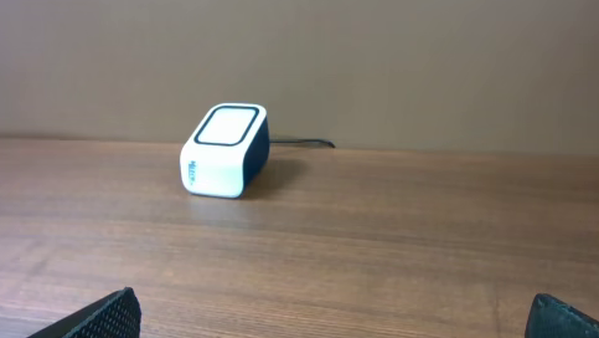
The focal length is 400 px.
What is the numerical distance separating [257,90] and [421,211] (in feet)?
1.05

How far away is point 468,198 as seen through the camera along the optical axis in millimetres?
474

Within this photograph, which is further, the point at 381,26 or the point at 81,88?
the point at 81,88

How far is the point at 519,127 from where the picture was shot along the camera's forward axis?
55.2cm

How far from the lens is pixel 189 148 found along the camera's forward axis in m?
0.52

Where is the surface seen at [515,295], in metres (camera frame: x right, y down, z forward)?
(0.185, 0.108, 0.329)

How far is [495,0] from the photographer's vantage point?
0.49 meters

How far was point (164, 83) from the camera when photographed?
0.67 metres

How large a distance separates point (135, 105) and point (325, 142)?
329 mm

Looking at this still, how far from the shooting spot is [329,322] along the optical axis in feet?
1.07

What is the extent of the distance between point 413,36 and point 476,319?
0.37m

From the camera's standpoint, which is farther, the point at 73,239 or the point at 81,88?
the point at 81,88

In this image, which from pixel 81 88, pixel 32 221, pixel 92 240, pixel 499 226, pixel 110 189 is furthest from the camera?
pixel 81 88

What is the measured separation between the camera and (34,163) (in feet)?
2.24

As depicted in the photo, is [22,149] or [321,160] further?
[22,149]

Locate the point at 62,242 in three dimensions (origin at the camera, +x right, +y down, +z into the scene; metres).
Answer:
(-0.261, 0.081, 0.467)

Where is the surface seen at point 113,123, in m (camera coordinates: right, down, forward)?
(-0.324, -0.080, 0.732)

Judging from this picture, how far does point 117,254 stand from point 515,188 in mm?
466

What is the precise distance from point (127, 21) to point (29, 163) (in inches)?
11.07

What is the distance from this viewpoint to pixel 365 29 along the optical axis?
21.48 inches

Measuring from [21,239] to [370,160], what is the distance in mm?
440

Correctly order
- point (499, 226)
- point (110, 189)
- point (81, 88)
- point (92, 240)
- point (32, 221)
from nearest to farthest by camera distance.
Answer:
1. point (499, 226)
2. point (92, 240)
3. point (32, 221)
4. point (110, 189)
5. point (81, 88)

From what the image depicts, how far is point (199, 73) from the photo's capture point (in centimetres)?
64.3
